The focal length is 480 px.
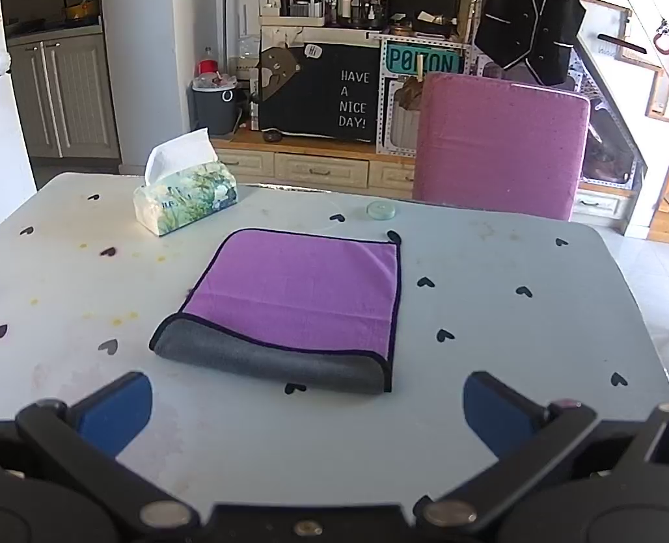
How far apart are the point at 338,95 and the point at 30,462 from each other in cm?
236.4

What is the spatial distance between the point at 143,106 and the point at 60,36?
26.77 inches

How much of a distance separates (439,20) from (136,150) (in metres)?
1.800

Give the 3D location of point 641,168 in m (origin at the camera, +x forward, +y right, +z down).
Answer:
(2.109, 1.602, -0.519)

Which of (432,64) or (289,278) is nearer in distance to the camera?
(289,278)

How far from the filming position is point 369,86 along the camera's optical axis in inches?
86.44

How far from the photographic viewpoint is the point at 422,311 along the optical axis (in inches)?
26.74

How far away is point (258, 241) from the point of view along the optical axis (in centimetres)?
79.6

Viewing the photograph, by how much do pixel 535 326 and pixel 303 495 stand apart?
16.10 inches

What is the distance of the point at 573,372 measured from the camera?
581 mm

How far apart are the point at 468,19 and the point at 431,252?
1637 millimetres

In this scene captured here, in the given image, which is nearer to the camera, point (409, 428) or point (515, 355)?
point (409, 428)

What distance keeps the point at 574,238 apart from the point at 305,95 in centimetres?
176.6

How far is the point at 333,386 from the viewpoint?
558 mm

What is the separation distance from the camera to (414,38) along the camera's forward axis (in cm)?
199.6

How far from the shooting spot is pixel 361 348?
0.613m

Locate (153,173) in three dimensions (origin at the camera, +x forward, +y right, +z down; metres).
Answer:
(0.783, -0.311, -0.169)

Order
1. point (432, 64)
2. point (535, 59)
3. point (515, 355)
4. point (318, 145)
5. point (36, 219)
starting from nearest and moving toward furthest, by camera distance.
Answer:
point (515, 355) → point (36, 219) → point (535, 59) → point (432, 64) → point (318, 145)

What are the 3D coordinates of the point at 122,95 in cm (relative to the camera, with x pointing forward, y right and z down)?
(233.4, -115.0, -95.5)

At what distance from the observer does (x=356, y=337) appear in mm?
627

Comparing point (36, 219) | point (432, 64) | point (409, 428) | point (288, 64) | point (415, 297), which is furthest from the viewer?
point (288, 64)

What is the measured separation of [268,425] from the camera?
513 mm

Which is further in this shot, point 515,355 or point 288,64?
point 288,64
